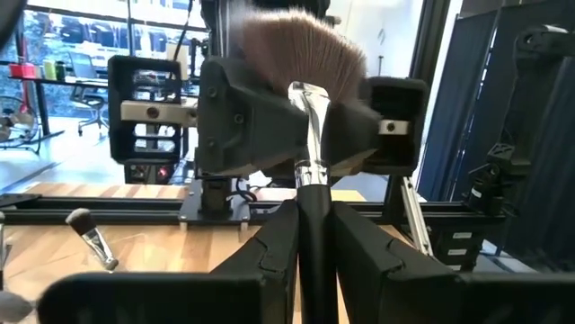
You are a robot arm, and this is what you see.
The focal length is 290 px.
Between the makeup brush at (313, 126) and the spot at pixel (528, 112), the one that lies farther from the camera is the spot at pixel (528, 112).
